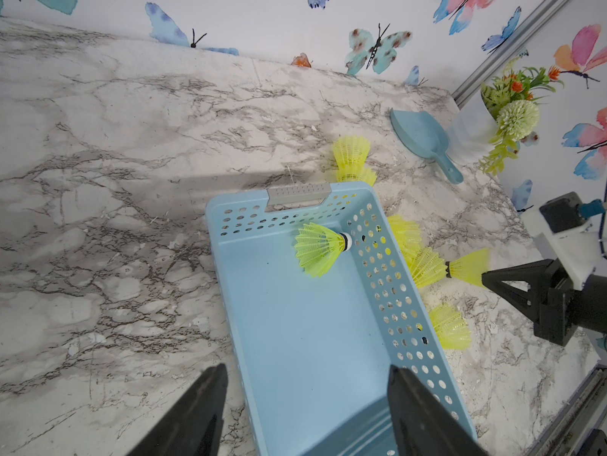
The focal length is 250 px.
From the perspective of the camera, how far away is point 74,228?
0.852ft

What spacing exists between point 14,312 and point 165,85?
30.0 centimetres

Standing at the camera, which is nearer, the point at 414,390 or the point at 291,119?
the point at 414,390

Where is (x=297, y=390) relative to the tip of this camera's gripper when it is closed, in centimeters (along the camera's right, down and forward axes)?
(-0.8, 11.5, 18.5)

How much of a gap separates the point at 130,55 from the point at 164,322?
0.346 metres

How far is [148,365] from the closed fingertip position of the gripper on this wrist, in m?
0.219

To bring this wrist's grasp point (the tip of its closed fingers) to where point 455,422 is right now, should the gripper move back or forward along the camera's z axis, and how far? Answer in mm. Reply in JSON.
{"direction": "back", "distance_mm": 28}

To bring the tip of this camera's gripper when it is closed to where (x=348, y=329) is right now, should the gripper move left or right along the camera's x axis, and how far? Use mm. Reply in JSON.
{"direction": "right", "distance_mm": 57}

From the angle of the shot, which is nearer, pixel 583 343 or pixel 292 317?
pixel 292 317

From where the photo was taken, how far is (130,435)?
0.218 metres

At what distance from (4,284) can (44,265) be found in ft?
0.091

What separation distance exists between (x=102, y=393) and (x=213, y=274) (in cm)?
13.2

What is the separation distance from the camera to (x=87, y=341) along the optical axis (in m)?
0.231

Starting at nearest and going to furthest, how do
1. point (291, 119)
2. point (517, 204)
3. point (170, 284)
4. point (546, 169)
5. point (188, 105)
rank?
point (170, 284)
point (188, 105)
point (291, 119)
point (546, 169)
point (517, 204)

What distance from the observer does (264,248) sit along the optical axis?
32.8cm

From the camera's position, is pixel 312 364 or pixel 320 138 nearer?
pixel 312 364

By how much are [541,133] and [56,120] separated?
3.005 ft

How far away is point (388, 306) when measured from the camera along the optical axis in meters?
0.326

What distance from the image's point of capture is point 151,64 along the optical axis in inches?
14.59

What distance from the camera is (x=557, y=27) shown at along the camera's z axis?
569mm

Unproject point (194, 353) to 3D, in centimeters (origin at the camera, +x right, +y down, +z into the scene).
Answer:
(-11.1, 11.9, 25.8)

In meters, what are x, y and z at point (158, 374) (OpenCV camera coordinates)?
(-0.137, 0.130, 0.241)

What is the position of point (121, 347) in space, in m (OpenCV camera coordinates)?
(-0.170, 0.104, 0.238)

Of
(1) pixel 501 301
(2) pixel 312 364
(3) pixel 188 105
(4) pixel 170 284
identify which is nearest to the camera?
(4) pixel 170 284

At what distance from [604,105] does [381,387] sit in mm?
708

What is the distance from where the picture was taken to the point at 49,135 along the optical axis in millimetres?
284

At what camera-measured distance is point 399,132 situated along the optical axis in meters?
0.537
